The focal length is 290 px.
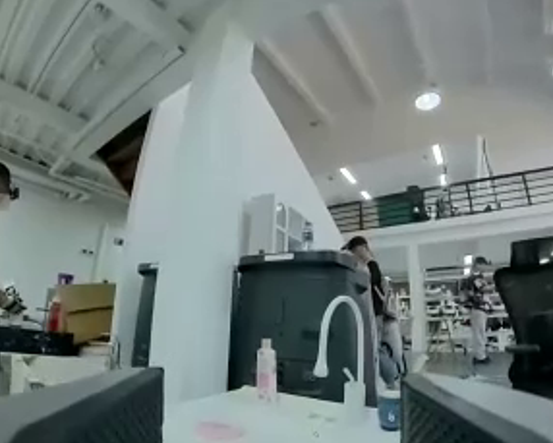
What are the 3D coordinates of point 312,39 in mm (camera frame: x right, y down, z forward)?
(677, -3535, 5171)

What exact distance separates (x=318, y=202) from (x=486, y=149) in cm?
406.9

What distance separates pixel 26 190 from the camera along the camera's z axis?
3331mm

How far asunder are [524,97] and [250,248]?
6.360m

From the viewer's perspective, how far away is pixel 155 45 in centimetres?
187.7

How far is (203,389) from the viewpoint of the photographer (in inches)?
38.13

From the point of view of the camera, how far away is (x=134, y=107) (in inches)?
86.12

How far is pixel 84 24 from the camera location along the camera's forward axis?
5.372ft

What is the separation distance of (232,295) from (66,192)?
366.9 centimetres

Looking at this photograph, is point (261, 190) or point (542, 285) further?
point (261, 190)

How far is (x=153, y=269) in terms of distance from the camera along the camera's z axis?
1478 mm

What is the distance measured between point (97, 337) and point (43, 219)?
2.802 metres

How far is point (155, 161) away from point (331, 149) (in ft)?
18.620

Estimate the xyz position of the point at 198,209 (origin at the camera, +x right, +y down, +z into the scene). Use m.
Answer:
(-0.306, -0.046, 1.122)

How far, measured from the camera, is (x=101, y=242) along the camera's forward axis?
4.020 metres

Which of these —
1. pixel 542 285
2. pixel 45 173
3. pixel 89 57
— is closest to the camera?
pixel 542 285

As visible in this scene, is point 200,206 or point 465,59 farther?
point 465,59

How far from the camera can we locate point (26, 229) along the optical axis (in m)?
3.273

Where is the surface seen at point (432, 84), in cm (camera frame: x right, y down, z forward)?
(329.4, -296.0, 549.9)

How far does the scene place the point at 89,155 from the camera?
2.877 m

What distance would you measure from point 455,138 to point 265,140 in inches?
182.28

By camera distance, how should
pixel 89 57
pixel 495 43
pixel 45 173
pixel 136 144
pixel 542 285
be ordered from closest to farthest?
pixel 542 285
pixel 89 57
pixel 136 144
pixel 45 173
pixel 495 43

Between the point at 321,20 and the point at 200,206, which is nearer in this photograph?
the point at 200,206
